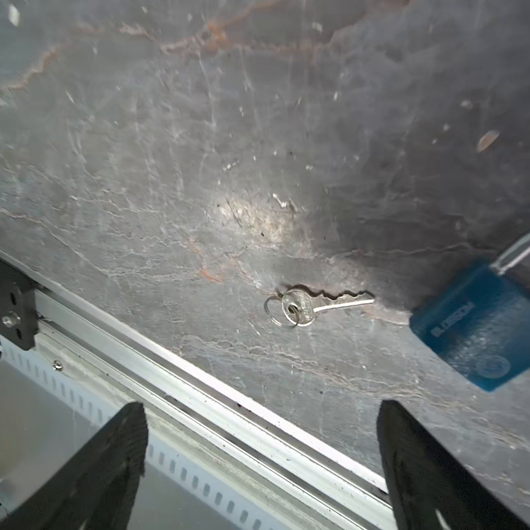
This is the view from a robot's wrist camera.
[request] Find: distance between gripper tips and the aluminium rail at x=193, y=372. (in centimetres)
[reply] roughly 11.1 centimeters
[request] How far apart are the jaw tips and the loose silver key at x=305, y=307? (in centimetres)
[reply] Around 5.9 centimeters, I'd say.
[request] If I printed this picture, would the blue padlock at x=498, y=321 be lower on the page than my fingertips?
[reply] Nope.
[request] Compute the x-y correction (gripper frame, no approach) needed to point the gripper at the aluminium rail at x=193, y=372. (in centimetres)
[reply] The gripper should go 4.4 centimeters left and 6.4 centimeters down.
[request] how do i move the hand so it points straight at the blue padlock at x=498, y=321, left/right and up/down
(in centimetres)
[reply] 8.1 centimeters right and 2.3 centimeters up.
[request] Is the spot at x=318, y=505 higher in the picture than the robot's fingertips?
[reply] Nope.
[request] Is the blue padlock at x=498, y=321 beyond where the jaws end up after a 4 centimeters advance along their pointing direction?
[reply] nope
